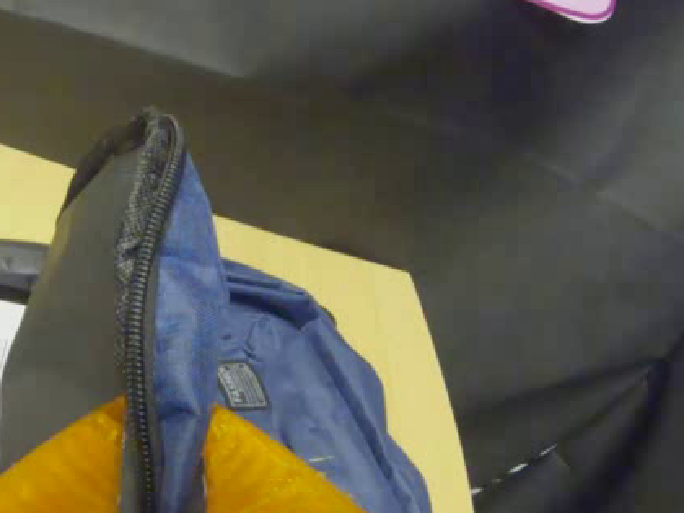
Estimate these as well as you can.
[request] How do pixel (320, 323) and pixel (38, 93) compare, which is closer to the camera?
[1] pixel (38, 93)
[2] pixel (320, 323)
[reply] [2]
[request] Give the depth of pixel (339, 238) relative to the camera.
[1] 99.1cm
[2] 63.8cm
[reply] [2]
[request] Depth to pixel (232, 468), please.
[1] 17.0cm
[2] 26.7cm
[3] 10.9cm
[4] 41.9cm
[reply] [3]
[request] How do pixel (261, 313) and pixel (450, 326) compare, which is closer to the camera?
[1] pixel (261, 313)
[2] pixel (450, 326)
[reply] [1]
[request] Determine whether pixel (466, 289) is positioned at a distance of less than 30cm from the camera.
[1] No
[2] Yes
[reply] [1]
[request] Between pixel (261, 313) and pixel (38, 93), what's the distance?
[1] 38.6cm
[2] 26.1cm
[reply] [1]
[request] Work out how far pixel (339, 238) is from pixel (232, 468).
[1] 197.4cm
[2] 102.8cm
[3] 27.9cm
[4] 53.6cm
[reply] [4]
[request] Say how far pixel (320, 323) is from pixel (466, 289).
[1] 28.6cm
[2] 41.7cm
[reply] [1]
